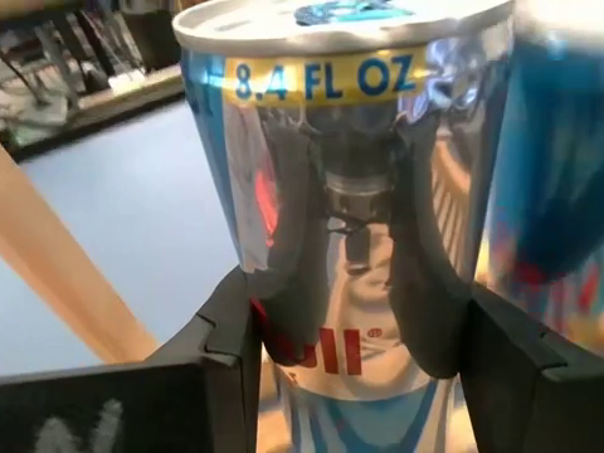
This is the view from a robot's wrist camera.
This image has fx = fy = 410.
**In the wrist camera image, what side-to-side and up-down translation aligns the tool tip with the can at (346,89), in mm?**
Left by 8 mm, up by 54 mm.

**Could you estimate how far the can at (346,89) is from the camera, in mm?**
59 mm.

